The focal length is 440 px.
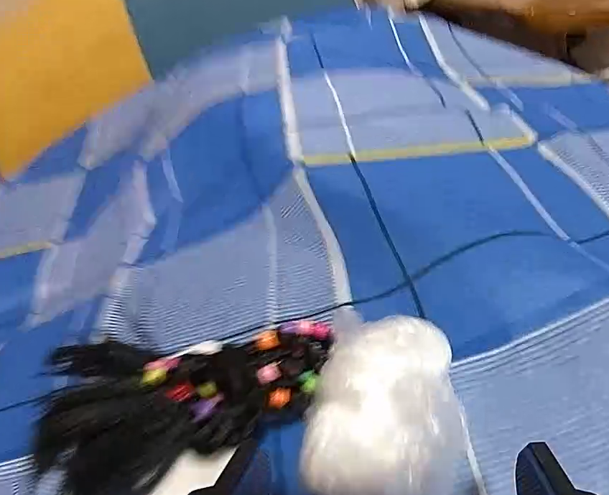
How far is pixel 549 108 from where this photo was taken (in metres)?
0.333

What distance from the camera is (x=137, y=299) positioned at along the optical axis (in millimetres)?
307

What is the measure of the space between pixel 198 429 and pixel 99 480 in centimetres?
6.1

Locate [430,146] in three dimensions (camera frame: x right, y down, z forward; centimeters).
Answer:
(8.5, -7.3, 29.5)

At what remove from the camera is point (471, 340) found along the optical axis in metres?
0.187

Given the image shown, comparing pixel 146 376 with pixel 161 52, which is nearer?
pixel 146 376

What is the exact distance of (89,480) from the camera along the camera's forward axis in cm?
16.4

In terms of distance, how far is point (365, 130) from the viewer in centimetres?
31.6

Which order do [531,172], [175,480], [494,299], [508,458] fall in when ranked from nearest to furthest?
[508,458] → [175,480] → [494,299] → [531,172]

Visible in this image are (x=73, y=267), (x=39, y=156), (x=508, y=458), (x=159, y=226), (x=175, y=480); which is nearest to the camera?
(x=508, y=458)

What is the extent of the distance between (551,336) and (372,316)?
0.089 m

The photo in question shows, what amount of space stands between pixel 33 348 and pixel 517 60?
57.2 cm

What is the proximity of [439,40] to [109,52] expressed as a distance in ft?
1.869

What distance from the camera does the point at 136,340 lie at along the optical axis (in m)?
0.273

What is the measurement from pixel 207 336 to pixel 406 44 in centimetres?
40.0

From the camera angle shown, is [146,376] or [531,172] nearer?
[146,376]

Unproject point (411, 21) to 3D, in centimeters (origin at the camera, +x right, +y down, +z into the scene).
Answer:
(12.1, -29.9, 51.0)

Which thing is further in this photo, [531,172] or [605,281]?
[531,172]

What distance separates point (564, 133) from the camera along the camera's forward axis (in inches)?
11.36

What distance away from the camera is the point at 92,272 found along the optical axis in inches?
16.27

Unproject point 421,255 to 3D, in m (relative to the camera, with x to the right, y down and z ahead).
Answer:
(0.060, 0.004, 0.222)

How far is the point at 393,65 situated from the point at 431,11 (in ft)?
1.520

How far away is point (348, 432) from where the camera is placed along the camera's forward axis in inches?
5.56
